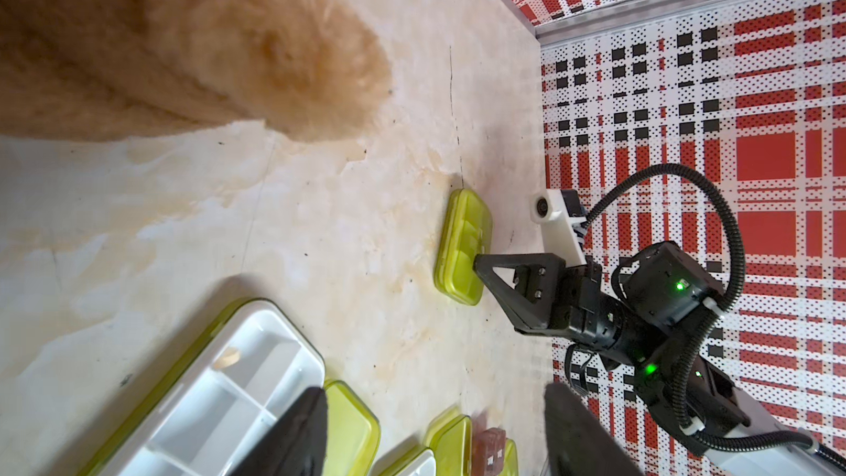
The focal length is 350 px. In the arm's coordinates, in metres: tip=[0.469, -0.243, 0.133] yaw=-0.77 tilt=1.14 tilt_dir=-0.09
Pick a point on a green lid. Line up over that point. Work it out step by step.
Green lid: pixel (465, 240)
Spot straight below the gripper: (226, 352)
Gap right in the picture ≈ 0.213 m
Gap up in the picture ≈ 0.050 m
Picture right, in the arm's axes = (cos(yaw), sin(yaw)) = (cos(-0.77), sin(-0.77)) = (0.718, -0.696)
Picture up, in the arm's axes = (-sin(yaw), cos(yaw)) = (0.696, 0.718)
Move = gap right * picture right + gap up * picture up = 0.213 * (0.718, -0.696) + 0.050 * (0.696, 0.718) = (0.188, -0.112) m
Goal = tip + move = (0.469, -0.243) + (0.188, -0.112) = (0.657, -0.355) m
Distance to move = sqrt(0.188^2 + (-0.112)^2) = 0.219 m
Lined up to begin with (within 0.02 m)? 0.219 >= 0.02, so no
